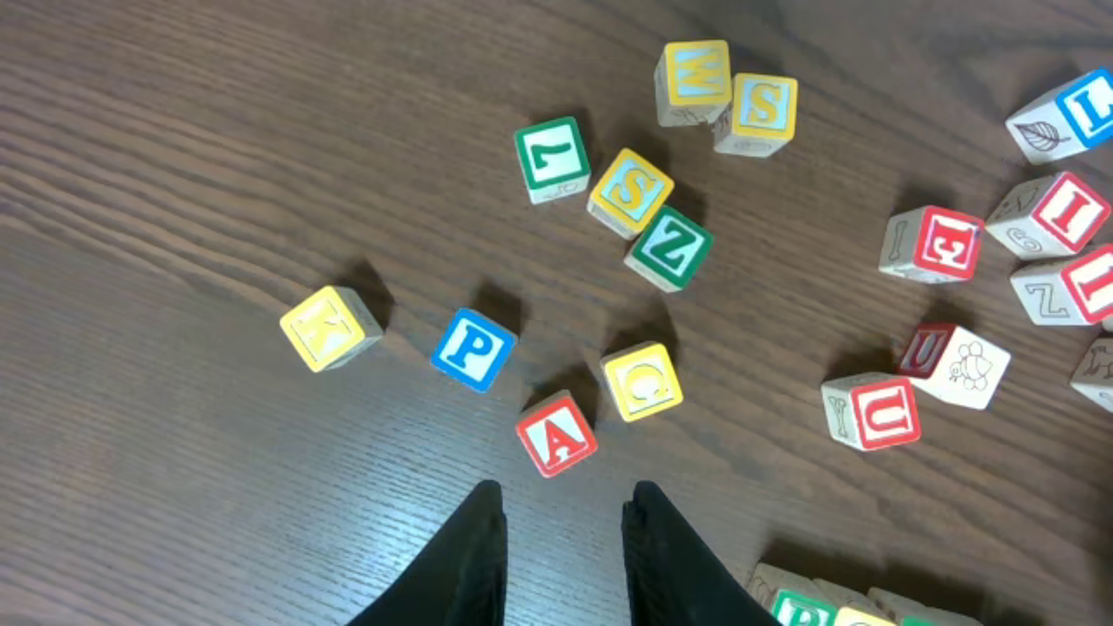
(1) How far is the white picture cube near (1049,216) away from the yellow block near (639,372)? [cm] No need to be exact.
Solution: Roughly 21cm
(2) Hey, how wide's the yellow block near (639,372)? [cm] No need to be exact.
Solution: Roughly 3cm
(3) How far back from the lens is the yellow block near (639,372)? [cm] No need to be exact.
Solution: Roughly 26cm
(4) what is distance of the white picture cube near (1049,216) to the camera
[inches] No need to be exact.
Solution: Roughly 11in
